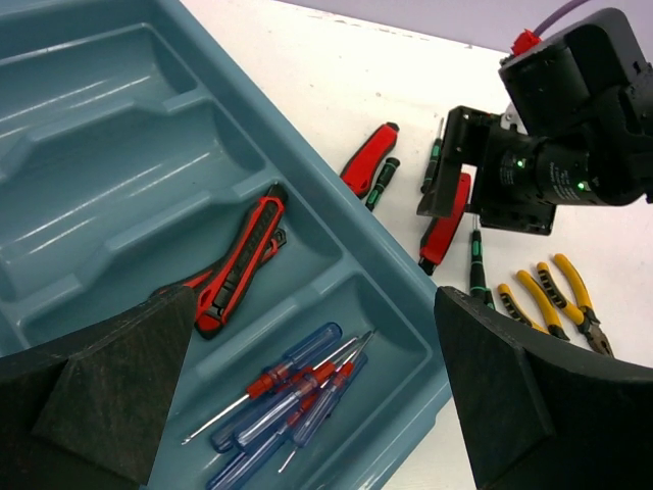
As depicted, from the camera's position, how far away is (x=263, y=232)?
37.2 centimetres

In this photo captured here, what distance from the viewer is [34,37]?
0.370 meters

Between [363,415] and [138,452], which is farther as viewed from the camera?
[363,415]

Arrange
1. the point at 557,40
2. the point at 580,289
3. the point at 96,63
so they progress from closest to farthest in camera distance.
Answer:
the point at 557,40
the point at 96,63
the point at 580,289

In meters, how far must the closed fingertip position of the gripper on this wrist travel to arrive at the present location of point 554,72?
0.209

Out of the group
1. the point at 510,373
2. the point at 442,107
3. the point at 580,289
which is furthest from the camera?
the point at 442,107

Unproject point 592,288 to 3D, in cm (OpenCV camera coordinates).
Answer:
(34.3, 5.0, 51.4)

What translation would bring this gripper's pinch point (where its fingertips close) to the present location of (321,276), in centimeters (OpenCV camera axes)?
(-0.1, 0.7, 21.5)

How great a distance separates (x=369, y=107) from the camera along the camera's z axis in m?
0.547

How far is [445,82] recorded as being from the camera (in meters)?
0.616

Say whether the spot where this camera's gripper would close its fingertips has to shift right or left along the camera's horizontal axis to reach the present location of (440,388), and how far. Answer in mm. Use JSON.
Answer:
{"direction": "right", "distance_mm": 92}

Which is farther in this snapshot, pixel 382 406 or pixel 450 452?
pixel 450 452

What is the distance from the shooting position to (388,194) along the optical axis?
1.611 ft

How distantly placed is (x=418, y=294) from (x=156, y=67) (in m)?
0.386

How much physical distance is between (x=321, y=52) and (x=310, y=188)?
300mm

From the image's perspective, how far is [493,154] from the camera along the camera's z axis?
1.100ft

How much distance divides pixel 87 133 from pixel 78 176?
0.140 feet

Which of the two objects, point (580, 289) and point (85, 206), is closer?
point (85, 206)

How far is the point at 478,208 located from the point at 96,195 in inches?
13.97

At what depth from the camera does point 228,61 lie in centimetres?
38.9

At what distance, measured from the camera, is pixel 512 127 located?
0.338m

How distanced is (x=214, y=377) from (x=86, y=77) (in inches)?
13.71

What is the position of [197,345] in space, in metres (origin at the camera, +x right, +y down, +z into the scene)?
(-0.116, 0.084, 0.349)

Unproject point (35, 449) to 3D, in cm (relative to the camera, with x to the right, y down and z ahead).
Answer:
(-5.3, 3.6, 7.0)

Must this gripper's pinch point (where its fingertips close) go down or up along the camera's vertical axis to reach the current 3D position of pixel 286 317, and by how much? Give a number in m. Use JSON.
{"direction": "down", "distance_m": 0.037}

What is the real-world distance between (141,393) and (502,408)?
0.093 meters

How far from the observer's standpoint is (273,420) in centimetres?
31.9
